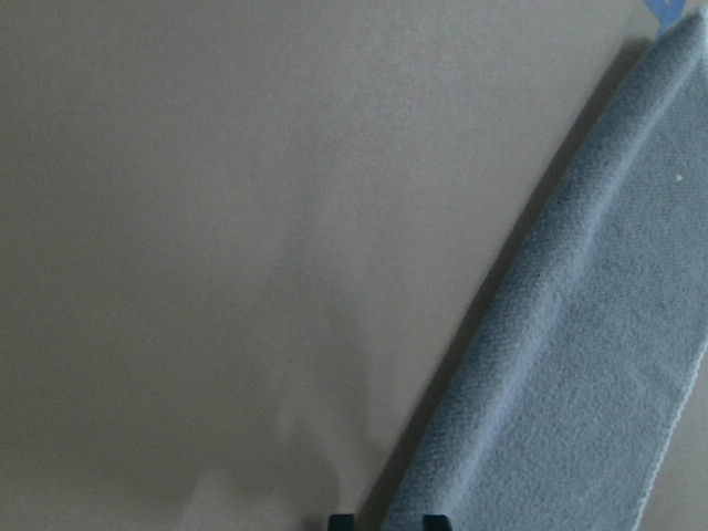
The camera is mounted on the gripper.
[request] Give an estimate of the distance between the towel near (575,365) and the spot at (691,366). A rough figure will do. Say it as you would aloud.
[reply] Eight centimetres.
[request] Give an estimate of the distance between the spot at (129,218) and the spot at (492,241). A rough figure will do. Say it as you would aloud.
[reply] Twelve centimetres.
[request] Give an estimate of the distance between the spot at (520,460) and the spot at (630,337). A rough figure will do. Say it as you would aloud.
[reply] Eight centimetres.
